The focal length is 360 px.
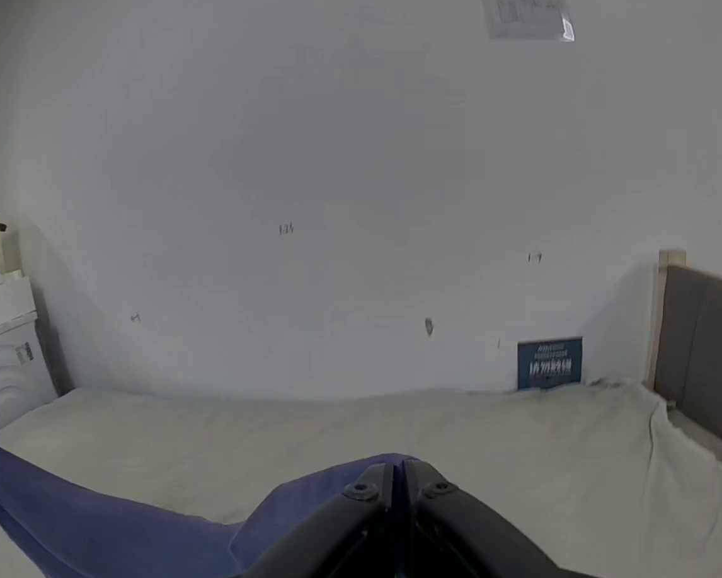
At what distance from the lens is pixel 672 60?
578 mm

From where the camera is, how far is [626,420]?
0.547 m

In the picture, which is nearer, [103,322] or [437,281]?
[437,281]

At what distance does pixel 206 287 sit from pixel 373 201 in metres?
0.546

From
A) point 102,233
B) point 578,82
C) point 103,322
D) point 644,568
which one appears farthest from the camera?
point 103,322

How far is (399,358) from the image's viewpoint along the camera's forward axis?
0.912m

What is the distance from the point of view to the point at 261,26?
0.816 metres

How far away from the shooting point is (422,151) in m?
0.801

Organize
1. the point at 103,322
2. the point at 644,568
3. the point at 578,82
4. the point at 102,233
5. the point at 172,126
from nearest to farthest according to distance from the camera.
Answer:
the point at 644,568, the point at 578,82, the point at 172,126, the point at 102,233, the point at 103,322

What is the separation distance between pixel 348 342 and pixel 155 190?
76.2cm

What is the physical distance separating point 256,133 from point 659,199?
3.491 feet

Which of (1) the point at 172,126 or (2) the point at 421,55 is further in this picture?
(1) the point at 172,126

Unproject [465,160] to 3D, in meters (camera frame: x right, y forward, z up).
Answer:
(0.239, 0.783, 0.305)

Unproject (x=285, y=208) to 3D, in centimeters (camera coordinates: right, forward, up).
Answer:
(-19.8, 90.3, 20.8)

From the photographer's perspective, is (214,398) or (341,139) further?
(214,398)

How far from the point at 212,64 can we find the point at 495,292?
3.340 ft

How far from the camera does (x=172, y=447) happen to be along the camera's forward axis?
29.27 inches

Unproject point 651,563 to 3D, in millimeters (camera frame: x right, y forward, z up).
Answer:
(351, 248, -341)

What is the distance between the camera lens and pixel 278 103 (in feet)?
2.797

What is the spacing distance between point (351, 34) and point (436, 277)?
2.186 feet

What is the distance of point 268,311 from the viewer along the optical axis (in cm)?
97.0

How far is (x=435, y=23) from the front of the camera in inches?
28.51

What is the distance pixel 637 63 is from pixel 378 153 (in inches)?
29.04
